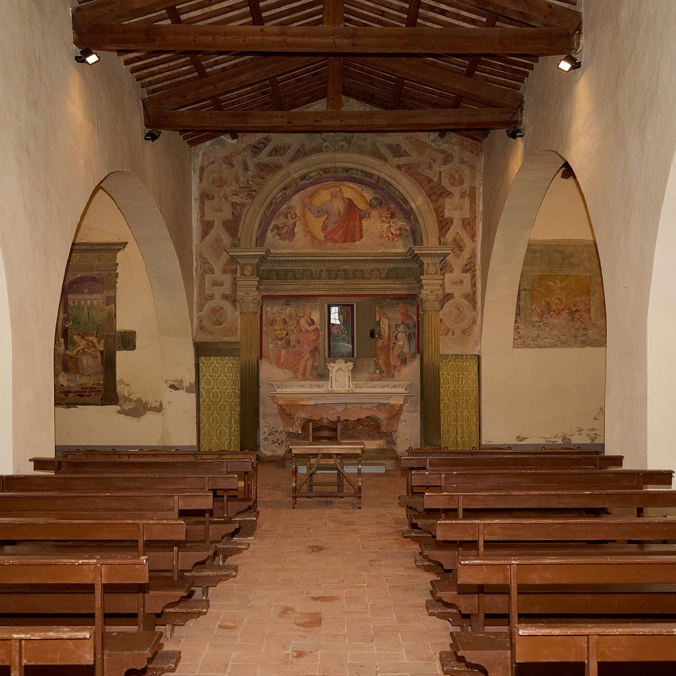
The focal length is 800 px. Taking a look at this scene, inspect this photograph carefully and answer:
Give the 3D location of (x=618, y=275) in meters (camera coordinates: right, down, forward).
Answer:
(2.62, -0.59, 7.48)

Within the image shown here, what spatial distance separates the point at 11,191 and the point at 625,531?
542 centimetres

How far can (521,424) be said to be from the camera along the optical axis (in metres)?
14.7

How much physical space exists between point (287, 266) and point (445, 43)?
23.7 feet

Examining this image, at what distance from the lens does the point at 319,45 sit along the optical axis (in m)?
8.56

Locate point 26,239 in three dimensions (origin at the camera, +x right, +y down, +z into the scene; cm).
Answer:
(-276, -88, 707)

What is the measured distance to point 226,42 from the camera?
27.6 feet

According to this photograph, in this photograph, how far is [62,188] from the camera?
794 centimetres

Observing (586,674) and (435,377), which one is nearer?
(586,674)

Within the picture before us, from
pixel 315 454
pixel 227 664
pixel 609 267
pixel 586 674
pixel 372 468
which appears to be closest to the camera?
pixel 586 674

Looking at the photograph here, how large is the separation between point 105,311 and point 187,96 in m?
5.45

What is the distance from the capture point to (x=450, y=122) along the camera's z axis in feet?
38.3

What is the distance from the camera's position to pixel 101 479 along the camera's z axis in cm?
626

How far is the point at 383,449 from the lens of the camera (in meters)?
14.6

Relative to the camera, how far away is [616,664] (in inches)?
160

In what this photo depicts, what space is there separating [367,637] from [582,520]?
65.4 inches

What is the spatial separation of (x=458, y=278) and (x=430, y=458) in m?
7.59

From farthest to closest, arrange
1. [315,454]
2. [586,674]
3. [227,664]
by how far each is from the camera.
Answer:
[315,454] > [227,664] > [586,674]

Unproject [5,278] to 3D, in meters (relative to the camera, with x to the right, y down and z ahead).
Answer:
(-2.76, -0.50, 6.60)

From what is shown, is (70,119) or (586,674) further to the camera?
(70,119)

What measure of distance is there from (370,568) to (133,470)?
236 cm

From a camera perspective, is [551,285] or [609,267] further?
[551,285]

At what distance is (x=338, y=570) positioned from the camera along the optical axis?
6820mm
